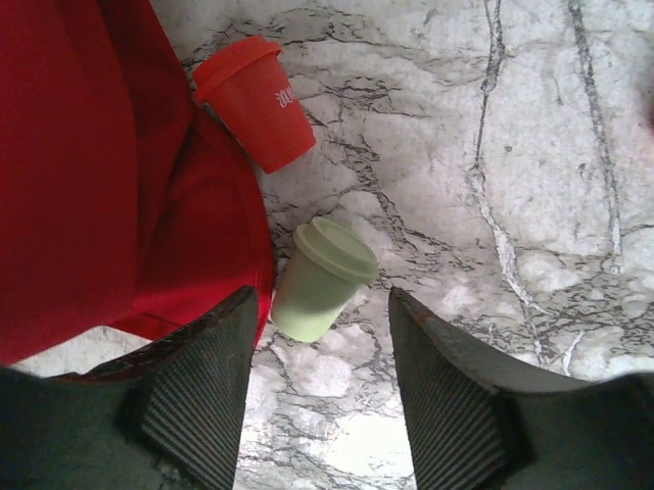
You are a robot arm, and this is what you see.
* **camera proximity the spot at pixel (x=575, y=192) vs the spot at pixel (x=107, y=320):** spot at pixel (x=107, y=320)
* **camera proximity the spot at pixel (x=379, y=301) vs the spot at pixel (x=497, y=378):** spot at pixel (x=497, y=378)
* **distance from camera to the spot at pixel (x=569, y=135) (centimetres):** 17
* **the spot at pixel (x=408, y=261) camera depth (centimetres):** 18
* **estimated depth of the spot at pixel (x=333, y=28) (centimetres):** 16
